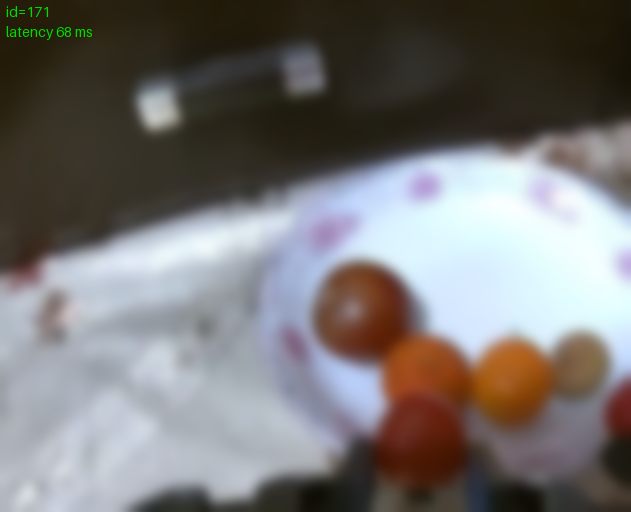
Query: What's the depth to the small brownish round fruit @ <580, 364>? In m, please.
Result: 0.187
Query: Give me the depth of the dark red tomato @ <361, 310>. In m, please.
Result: 0.207
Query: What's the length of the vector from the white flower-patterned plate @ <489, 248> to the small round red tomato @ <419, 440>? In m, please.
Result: 0.150
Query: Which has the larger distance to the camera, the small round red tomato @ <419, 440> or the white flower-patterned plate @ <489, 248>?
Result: white flower-patterned plate
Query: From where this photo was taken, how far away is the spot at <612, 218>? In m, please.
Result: 0.234
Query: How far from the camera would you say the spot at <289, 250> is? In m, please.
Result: 0.249
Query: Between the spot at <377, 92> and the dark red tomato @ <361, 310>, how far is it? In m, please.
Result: 0.133
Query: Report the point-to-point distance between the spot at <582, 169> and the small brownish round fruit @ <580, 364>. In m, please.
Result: 0.158
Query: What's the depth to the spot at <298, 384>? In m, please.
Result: 0.201
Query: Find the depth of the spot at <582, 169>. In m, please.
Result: 0.298
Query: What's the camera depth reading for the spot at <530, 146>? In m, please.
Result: 0.305
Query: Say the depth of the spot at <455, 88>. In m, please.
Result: 0.288
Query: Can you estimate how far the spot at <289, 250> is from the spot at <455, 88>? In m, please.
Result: 0.132
